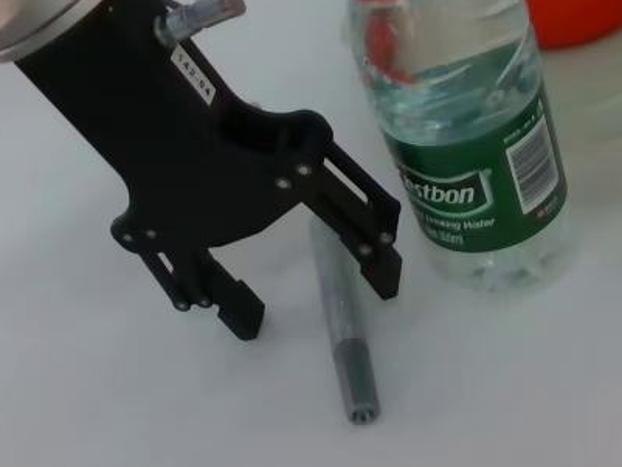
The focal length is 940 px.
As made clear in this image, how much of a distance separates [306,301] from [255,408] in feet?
0.168

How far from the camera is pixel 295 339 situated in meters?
0.369

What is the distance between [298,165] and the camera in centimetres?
29.1

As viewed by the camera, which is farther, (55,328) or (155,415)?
(55,328)

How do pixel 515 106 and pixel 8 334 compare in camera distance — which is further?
pixel 8 334

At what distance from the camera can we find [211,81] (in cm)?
29.0

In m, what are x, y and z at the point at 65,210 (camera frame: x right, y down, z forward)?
(-0.125, -0.012, 0.491)

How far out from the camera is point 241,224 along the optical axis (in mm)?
306

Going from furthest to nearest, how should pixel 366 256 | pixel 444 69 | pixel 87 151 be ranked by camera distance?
pixel 87 151, pixel 366 256, pixel 444 69

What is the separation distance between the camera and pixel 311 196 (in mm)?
300

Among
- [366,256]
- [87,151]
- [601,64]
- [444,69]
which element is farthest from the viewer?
[87,151]

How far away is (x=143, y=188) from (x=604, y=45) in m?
0.234

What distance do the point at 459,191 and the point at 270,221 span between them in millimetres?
63

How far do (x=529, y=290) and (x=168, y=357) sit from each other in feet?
0.489

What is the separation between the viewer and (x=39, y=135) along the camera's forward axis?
55.6cm

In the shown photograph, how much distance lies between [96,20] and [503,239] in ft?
0.493

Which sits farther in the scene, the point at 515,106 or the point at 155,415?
the point at 155,415

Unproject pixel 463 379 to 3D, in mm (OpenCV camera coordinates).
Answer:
(53, 51, 327)

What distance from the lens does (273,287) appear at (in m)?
0.394

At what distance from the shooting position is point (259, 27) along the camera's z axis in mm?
552

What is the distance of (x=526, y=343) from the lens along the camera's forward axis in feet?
1.074

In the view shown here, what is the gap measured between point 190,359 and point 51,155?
0.661 ft

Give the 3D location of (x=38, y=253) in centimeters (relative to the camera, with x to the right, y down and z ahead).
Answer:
(-13.4, 1.0, 47.3)
